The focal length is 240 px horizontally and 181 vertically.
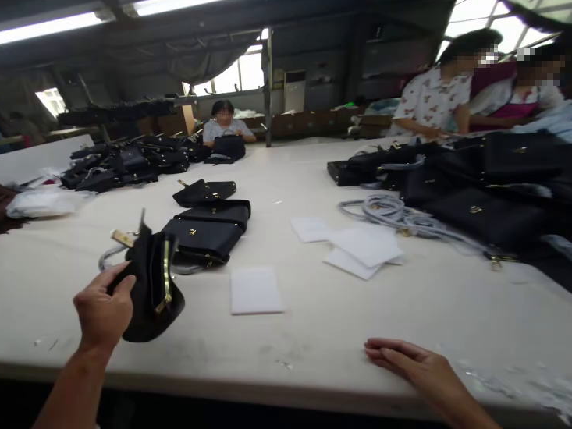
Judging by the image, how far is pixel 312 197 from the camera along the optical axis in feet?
3.452

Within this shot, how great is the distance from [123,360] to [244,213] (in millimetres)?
573

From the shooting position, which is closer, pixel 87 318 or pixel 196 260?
pixel 87 318

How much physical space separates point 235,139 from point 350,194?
1083 millimetres

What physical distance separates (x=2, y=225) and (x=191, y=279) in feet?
3.315

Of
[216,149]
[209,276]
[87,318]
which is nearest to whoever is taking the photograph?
[87,318]

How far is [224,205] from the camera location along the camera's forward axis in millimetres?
842

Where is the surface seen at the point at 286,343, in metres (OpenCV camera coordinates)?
(-0.004, 0.318, 0.481)

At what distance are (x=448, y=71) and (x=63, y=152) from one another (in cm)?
242.0

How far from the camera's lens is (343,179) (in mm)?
1154

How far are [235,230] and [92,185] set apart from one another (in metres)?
0.973

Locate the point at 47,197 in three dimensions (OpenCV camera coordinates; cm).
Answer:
(-105.2, -9.6, 84.8)

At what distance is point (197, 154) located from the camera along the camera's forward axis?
5.184 feet

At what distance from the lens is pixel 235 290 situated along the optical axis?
22.64 inches

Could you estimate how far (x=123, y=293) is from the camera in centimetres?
28.1

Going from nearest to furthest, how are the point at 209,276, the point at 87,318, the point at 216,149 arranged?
1. the point at 87,318
2. the point at 209,276
3. the point at 216,149

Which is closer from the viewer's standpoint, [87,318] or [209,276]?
[87,318]

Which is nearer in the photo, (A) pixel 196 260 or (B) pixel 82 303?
(B) pixel 82 303

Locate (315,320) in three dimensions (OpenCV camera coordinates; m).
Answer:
(0.051, 0.279, 0.532)

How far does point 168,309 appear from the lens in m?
0.371

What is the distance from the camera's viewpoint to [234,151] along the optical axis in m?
1.588

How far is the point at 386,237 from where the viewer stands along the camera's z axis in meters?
0.798

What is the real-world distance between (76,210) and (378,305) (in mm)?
1168
